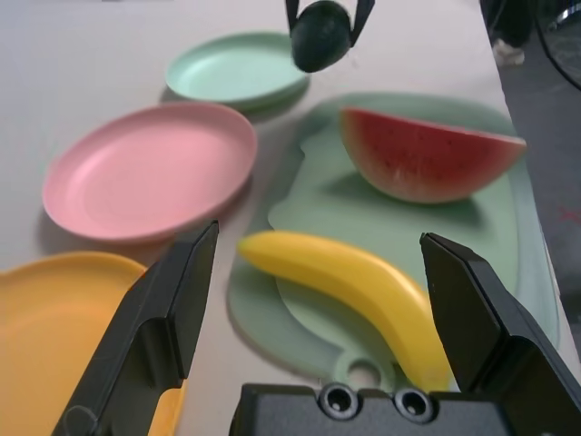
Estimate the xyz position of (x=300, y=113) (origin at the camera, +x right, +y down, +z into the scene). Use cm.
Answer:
(1.1, -12.0, 40.2)

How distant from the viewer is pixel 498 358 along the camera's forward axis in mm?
81

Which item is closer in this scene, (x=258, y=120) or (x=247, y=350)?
(x=247, y=350)

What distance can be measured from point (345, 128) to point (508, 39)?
2448 mm

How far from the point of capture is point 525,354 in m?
0.077

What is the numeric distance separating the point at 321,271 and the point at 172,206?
158 millimetres

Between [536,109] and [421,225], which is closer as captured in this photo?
[421,225]

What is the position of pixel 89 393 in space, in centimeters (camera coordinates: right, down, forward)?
(-3.5, 3.1, 6.2)

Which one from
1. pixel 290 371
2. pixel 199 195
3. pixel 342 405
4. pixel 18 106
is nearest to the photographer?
pixel 342 405

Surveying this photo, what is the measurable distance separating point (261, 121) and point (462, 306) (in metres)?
0.340

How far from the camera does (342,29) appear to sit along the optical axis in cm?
33.3

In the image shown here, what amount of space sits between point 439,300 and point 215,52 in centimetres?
51.1

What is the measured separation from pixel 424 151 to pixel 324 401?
0.225m

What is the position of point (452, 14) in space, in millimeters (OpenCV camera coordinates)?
(250, -316, 546)

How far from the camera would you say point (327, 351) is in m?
0.217

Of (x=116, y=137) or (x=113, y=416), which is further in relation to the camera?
(x=116, y=137)

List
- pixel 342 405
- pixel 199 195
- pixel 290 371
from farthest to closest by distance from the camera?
pixel 199 195 > pixel 290 371 > pixel 342 405

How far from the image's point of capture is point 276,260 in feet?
0.744

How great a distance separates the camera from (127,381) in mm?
70

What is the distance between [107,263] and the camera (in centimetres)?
25.2

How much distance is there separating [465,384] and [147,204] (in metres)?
0.286

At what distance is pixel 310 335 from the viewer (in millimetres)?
225

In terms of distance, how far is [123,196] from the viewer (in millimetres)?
323
